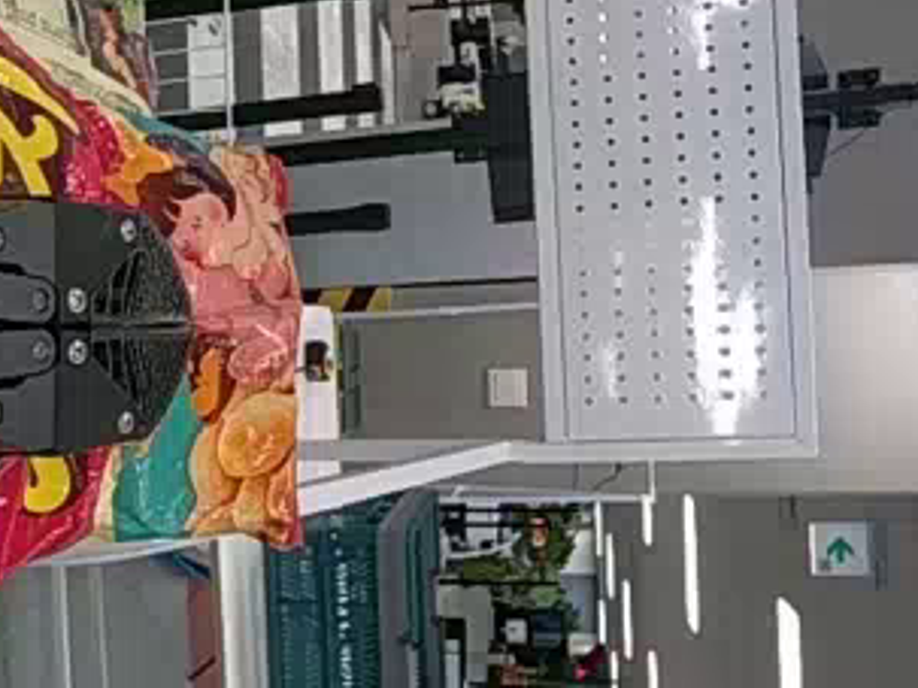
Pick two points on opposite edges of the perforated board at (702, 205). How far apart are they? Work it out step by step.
True span ≈ 19.0 cm
Edges: (538, 213), (807, 200)
Span in pixels = √((807 - 538)² + (213 - 200)²) = 269 px
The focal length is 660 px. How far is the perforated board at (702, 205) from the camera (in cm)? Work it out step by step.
Depth = focal length × true span / span in pixels = 660 × 19.0 / 269 = 46.6 cm
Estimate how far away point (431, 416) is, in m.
2.198
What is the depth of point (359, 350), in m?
2.254
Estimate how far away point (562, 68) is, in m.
0.497
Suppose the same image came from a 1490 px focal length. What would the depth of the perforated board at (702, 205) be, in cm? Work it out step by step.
Depth = focal length × true span / span in pixels = 1490 × 19.0 / 269 = 105.2 cm
